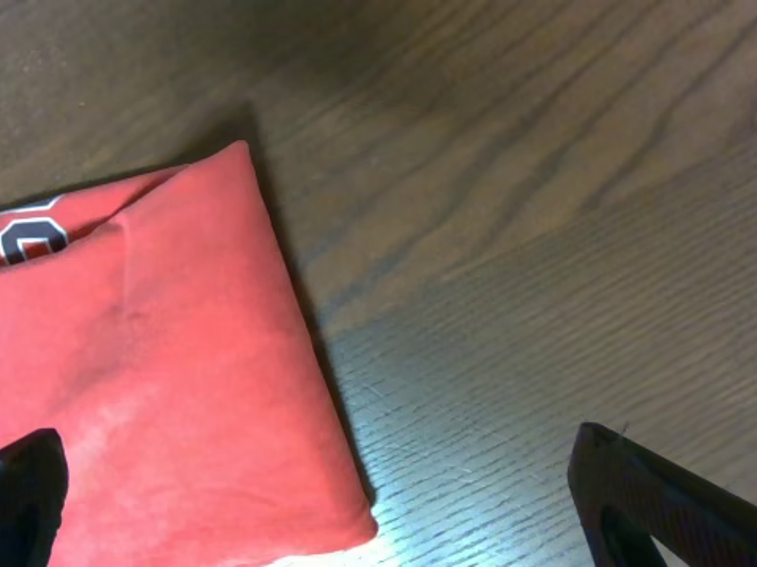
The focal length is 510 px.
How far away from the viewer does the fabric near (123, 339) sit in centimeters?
The camera sees the fabric at a depth of 19.8 centimeters.
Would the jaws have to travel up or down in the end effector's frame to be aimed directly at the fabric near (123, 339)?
To aim directly at the fabric near (123, 339), the end effector must shift, in its own frame, down.
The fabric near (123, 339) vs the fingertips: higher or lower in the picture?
The fabric near (123, 339) is higher in the picture.
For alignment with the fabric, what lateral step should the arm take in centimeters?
The arm's lateral step to align the jaws with the fabric is 7.4 centimeters to the left.
